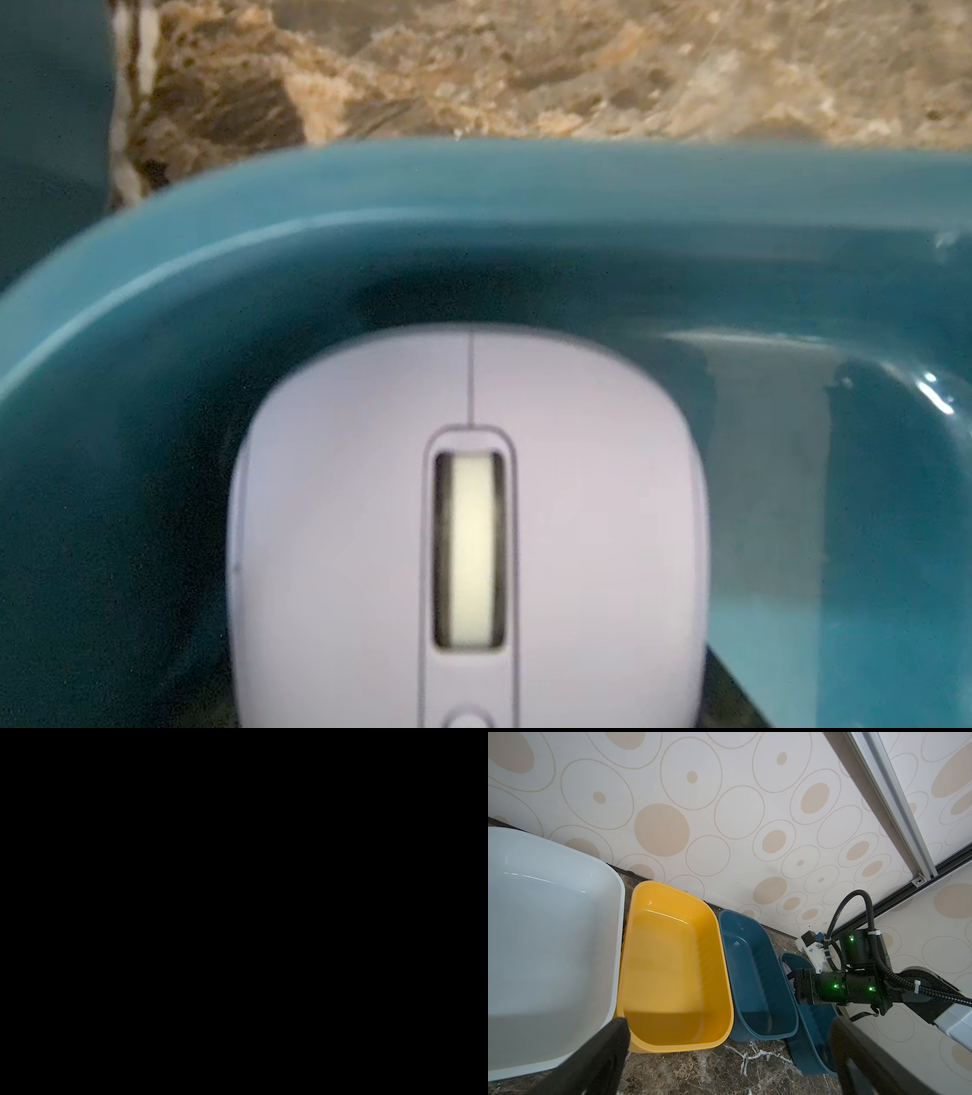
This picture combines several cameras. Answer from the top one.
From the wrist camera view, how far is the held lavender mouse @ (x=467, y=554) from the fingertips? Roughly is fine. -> 4 centimetres.
